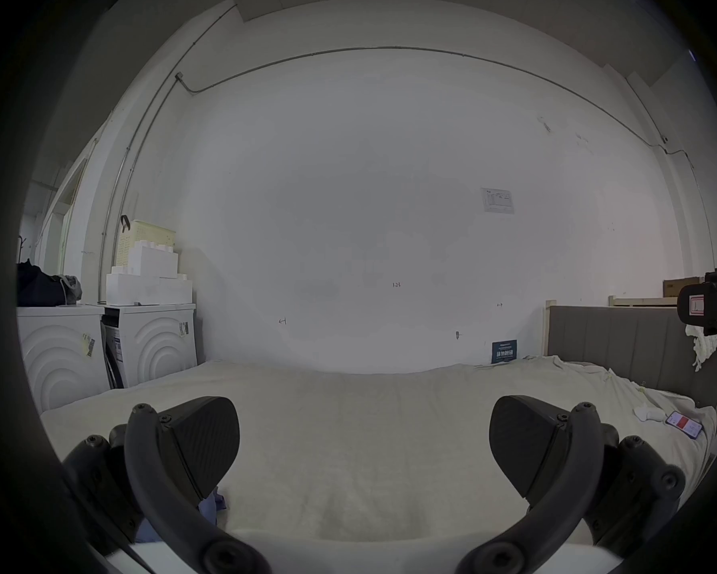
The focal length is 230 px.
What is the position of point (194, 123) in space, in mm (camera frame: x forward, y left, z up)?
(1446, 1615, 1592)

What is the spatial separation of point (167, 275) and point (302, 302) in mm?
838

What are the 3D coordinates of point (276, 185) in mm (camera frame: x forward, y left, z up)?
(1293, 520, 640)

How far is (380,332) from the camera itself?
1.191 m

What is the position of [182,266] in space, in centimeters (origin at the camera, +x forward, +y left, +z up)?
(135.0, 130.0, 15.0)

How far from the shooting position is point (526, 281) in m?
1.125

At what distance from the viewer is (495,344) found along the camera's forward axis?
1.126 metres

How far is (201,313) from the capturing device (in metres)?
1.310

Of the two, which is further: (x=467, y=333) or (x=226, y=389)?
(x=467, y=333)

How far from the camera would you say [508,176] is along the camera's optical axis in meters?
1.156

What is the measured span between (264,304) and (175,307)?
0.549 metres

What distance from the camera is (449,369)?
107.8 cm

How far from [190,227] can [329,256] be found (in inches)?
44.52

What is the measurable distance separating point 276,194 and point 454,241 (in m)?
1.103

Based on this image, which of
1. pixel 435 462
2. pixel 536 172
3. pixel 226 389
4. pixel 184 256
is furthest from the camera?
pixel 184 256

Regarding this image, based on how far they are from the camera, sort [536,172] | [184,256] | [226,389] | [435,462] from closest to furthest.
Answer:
[435,462] < [226,389] < [536,172] < [184,256]

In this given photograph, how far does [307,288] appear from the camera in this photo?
1241 mm

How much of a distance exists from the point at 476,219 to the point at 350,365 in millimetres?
1098

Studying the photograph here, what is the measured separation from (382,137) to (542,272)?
4.368ft

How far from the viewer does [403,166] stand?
4.015 feet

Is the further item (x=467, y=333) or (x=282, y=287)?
(x=282, y=287)

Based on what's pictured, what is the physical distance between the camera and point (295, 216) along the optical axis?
1.269 meters
